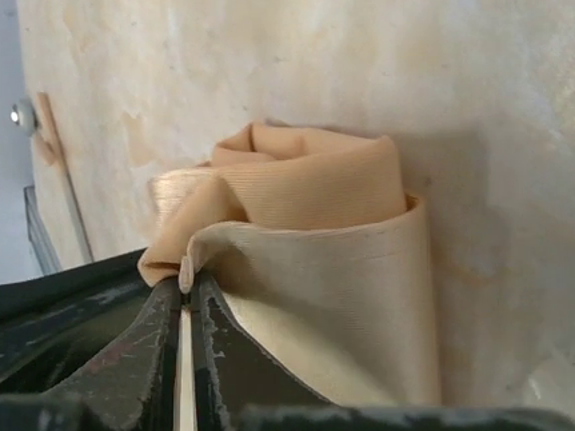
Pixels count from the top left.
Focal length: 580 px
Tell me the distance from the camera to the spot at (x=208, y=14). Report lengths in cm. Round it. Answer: 19
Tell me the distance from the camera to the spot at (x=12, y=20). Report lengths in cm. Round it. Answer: 56
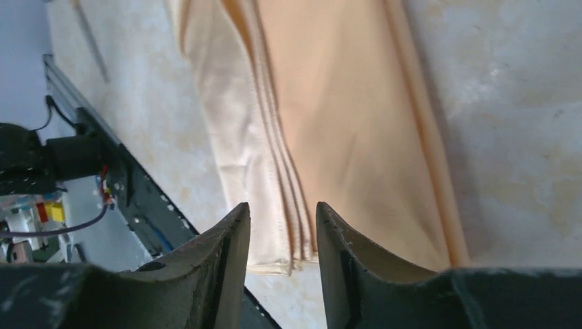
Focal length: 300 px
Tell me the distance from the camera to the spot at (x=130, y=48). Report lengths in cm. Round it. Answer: 32
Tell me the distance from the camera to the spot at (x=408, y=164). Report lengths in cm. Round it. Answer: 14
